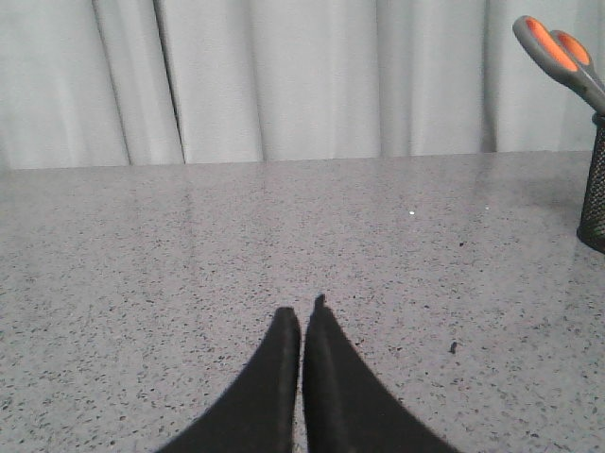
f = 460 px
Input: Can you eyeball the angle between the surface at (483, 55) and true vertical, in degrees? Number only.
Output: 6
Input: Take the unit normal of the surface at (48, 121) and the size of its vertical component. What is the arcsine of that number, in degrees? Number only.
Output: 3
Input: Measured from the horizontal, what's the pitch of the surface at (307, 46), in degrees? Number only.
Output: 87
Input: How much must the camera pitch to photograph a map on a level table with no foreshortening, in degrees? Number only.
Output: 66
